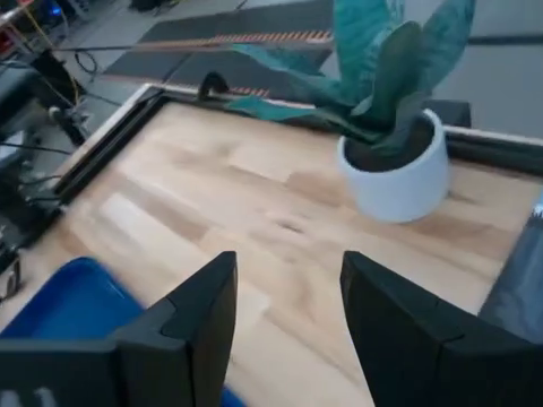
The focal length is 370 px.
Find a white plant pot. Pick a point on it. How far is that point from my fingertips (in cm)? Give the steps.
Where the fingertips would meet: pixel (290, 271), depth ≈ 10.9 cm
White plant pot: pixel (401, 193), depth ≈ 34.3 cm
Forward = object depth − fingertip depth = 34.3 − 10.9 = 23.4 cm
Right of the fingertips ≈ 12.5 cm
Down from the fingertips ≈ -3.2 cm
Straight-line distance = √(forward² + right² + down²) = √(23.4² + 12.5² + (-3.2)²) = 26.7 cm
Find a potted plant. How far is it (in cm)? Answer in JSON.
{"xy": [398, 55], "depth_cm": 20.3}
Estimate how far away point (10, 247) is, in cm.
68.0
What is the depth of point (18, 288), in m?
0.631
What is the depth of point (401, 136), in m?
0.309
